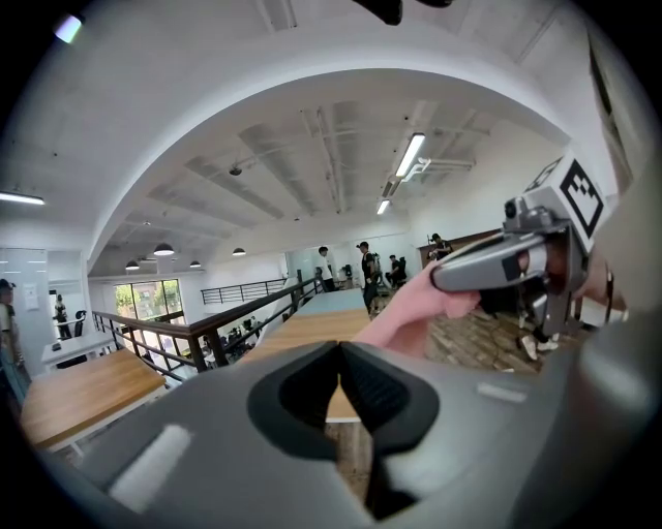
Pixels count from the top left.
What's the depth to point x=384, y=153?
301 centimeters
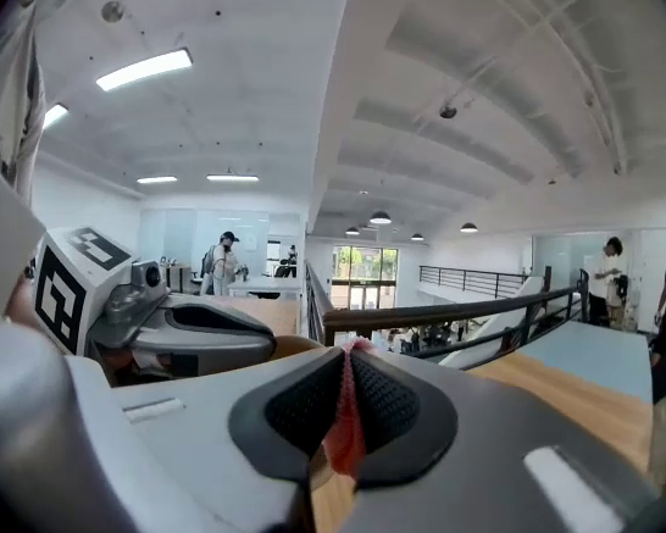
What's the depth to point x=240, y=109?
258 centimeters
